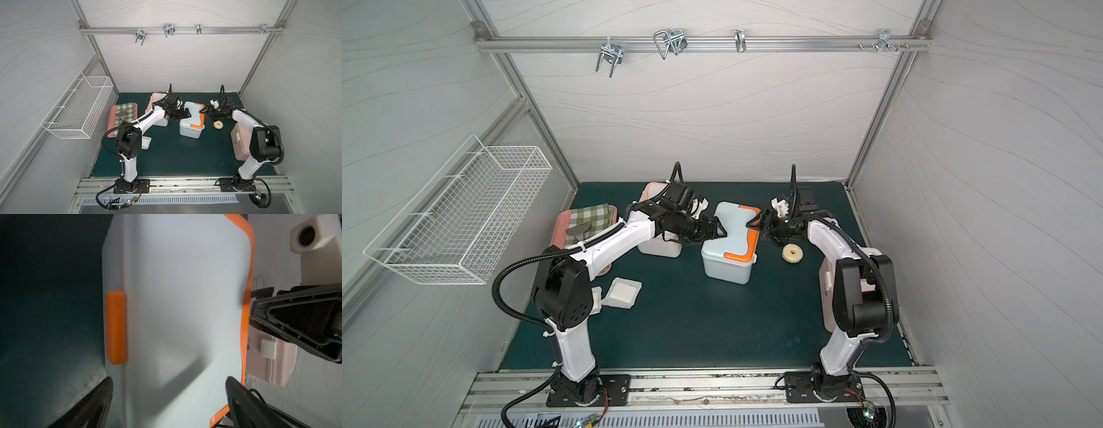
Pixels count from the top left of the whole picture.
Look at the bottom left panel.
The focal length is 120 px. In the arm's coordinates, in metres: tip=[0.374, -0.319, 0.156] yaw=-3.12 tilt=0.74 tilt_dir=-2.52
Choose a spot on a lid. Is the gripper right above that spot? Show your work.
Lid: at (185, 306)
Going straight down, the gripper lands at: (120, 343)
Offset right in the picture ≈ 0.008 m
Offset up in the picture ≈ 0.058 m
Picture right, in the arm's axes = (cos(yaw), sin(yaw)) = (cos(-3.12), sin(-3.12)) = (-1.000, -0.022)
Picture up, in the arm's axes = (-sin(yaw), cos(yaw)) = (0.022, -1.000)
Move = offset right · picture right + offset up · picture up = 0.008 · (-1.000, -0.022) + 0.058 · (0.022, -1.000) = (-0.007, -0.058) m
Goal = tip + move = (0.374, -0.319) + (-0.007, -0.058) = (0.367, -0.377) m
Distance to move = √((-0.007)² + (-0.058)²) = 0.058 m
Lined up (within 0.02 m)? 0.058 ≥ 0.02, so no
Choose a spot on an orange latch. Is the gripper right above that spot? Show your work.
Orange latch: at (115, 326)
Going straight down, the gripper lands at: (120, 343)
Offset right in the picture ≈ -0.035 m
Offset up in the picture ≈ 0.046 m
Picture right, in the arm's axes = (cos(yaw), sin(yaw)) = (cos(-3.12), sin(-3.12)) = (-1.000, -0.022)
Picture up, in the arm's axes = (-sin(yaw), cos(yaw)) = (0.022, -1.000)
Move = offset right · picture right + offset up · picture up = -0.035 · (-1.000, -0.022) + 0.046 · (0.022, -1.000) = (0.036, -0.045) m
Goal = tip + move = (0.374, -0.319) + (0.036, -0.045) = (0.410, -0.364) m
Distance to move = √(0.036² + (-0.045)²) = 0.058 m
Lined up (within 0.02 m)? 0.058 ≥ 0.02, so no
